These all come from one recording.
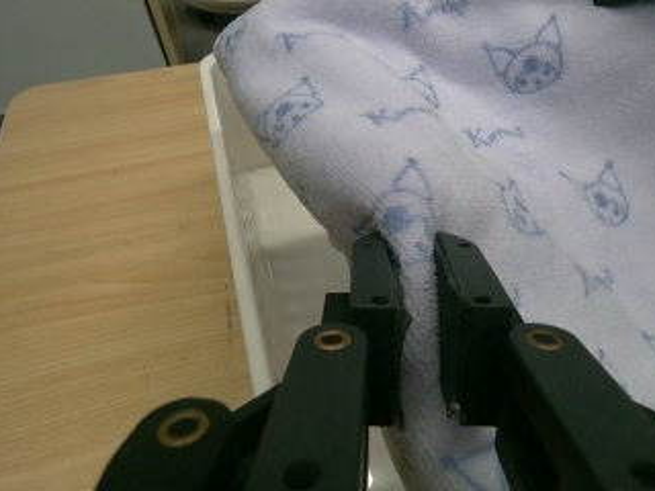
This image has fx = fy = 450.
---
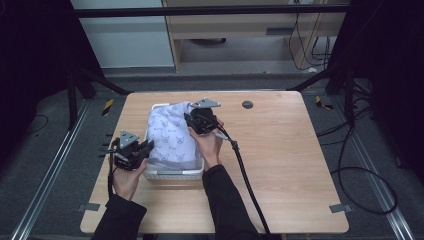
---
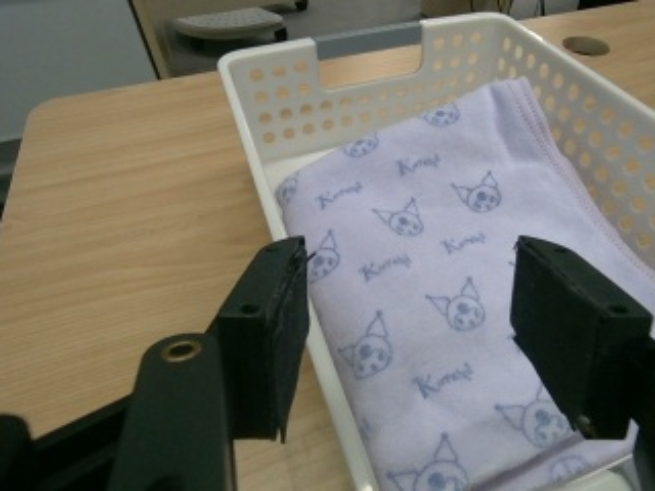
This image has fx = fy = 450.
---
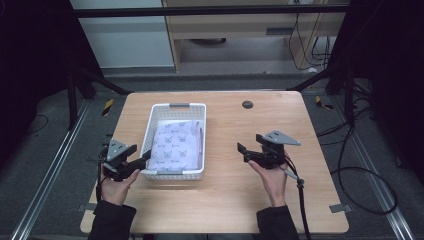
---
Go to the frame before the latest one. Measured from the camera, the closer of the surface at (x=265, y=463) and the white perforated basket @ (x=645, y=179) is the surface at (x=265, y=463).
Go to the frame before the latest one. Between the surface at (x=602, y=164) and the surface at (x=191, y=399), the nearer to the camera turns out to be the surface at (x=191, y=399).
